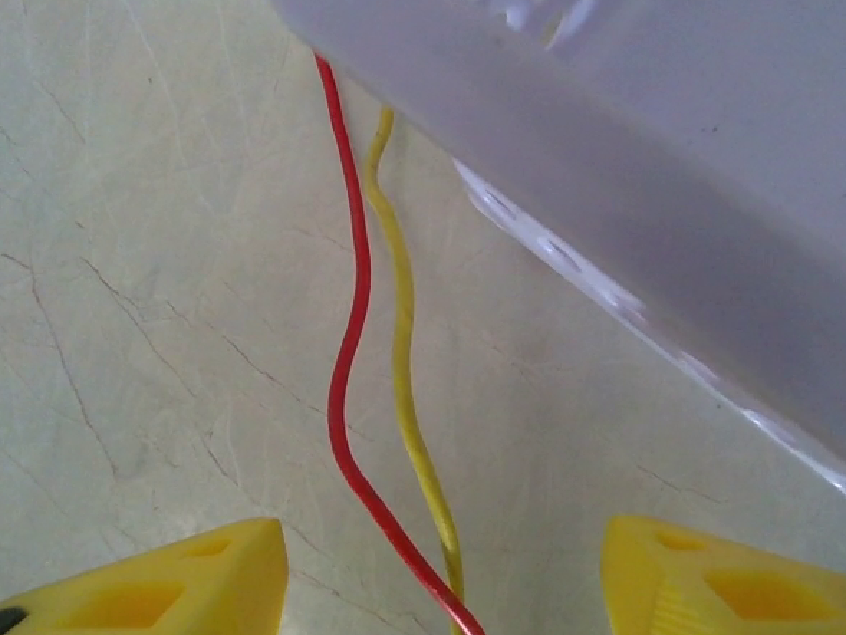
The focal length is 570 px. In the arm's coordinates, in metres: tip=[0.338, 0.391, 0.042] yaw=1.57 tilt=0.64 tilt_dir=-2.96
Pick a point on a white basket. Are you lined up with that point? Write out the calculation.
White basket: pixel (693, 141)
Spot straight below the gripper: (456, 524)
Error right in the picture ≈ 0.052 m
Error up in the picture ≈ 0.078 m
Picture right, in the arm's axes = (cos(yaw), sin(yaw)) = (cos(1.57), sin(1.57)) = (0.001, 1.000)
Picture up, in the arm's axes = (-sin(yaw), cos(yaw)) = (-1.000, 0.001)
Move = error right × picture right + error up × picture up = 0.052 × (0.001, 1.000) + 0.078 × (-1.000, 0.001) = (-0.078, 0.052) m
Goal = tip + move = (0.338, 0.391) + (-0.078, 0.052) = (0.260, 0.443) m
Length of the move = √((-0.078)² + 0.052²) = 0.094 m
Lined up (within 0.02 m)? 0.094 ≥ 0.02, so no
